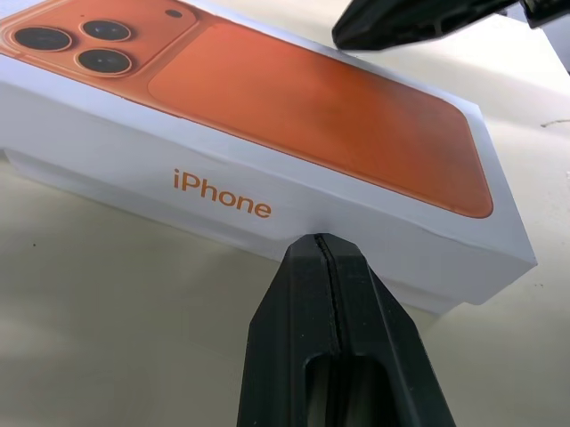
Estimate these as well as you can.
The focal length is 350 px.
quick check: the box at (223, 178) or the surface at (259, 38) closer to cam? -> The box at (223, 178) is closer.
